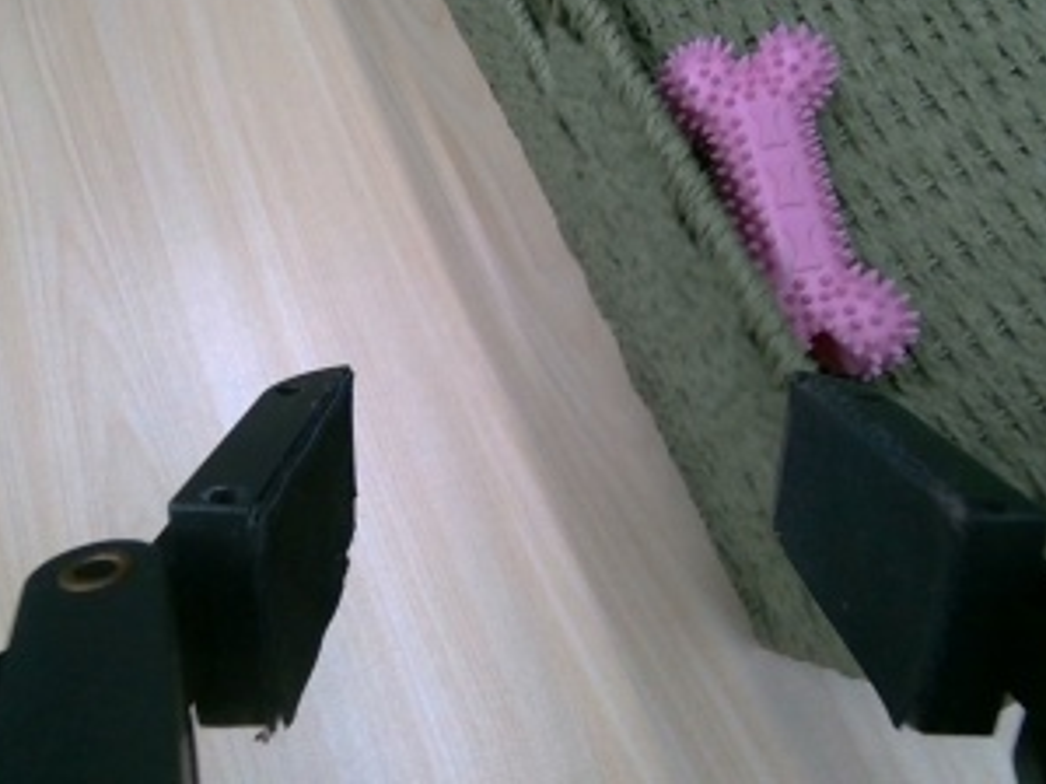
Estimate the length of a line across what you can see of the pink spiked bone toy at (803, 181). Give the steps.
Actual size: about 10.6 cm
Edges: (742, 59), (894, 362)
Size in the image = sqrt((894 - 742)^2 + (362 - 59)^2) = 339 px
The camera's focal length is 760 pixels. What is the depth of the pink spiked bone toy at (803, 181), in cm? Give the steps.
Distance from the camera = focal length * actual size / size in the image = 760 * 10.6 / 339 = 23.8 cm
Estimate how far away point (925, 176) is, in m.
0.25
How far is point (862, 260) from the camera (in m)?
0.25
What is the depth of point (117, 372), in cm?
27.5
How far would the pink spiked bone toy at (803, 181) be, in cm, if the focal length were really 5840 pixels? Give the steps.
Distance from the camera = focal length * actual size / size in the image = 5840 * 10.6 / 339 = 182.6 cm
